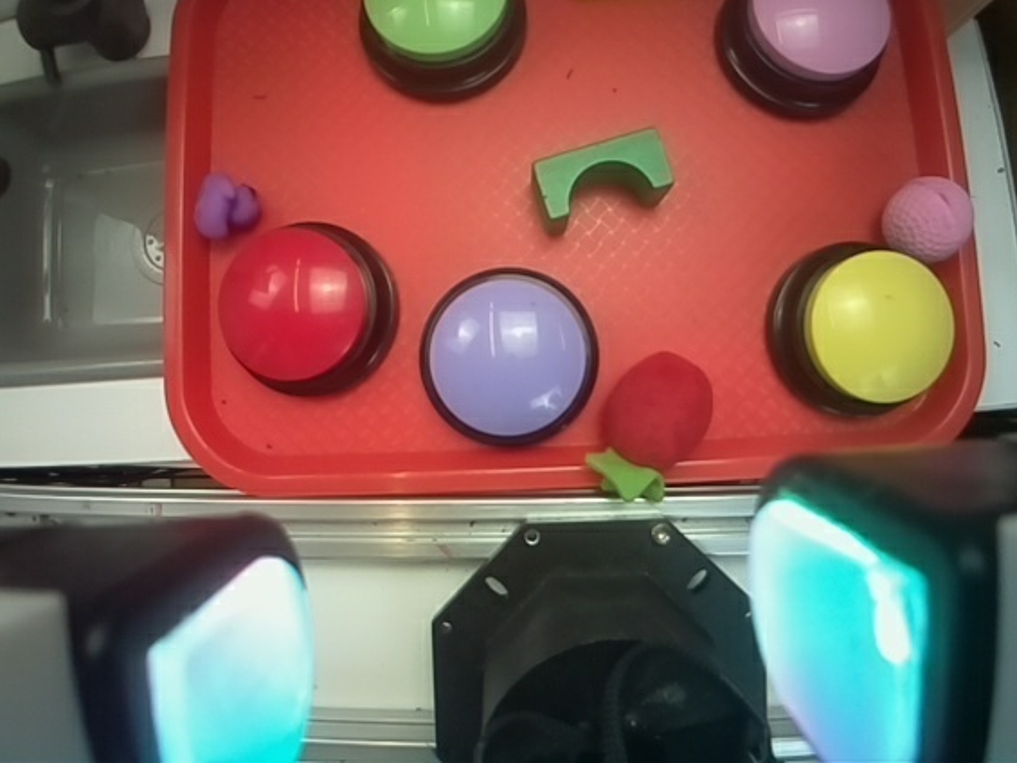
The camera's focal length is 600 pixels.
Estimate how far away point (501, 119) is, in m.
0.311
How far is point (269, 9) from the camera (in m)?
0.316
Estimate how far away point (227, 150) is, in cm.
31.1
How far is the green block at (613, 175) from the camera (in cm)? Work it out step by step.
Real size: about 6.3 cm
Edge pixels: (539, 197), (669, 160)
Apparent size = sqrt((669 - 539)^2 + (197 - 160)^2) = 135 px
Distance from the camera = focal length * real size / apparent size = 600 * 6.3 / 135 = 28.0 cm
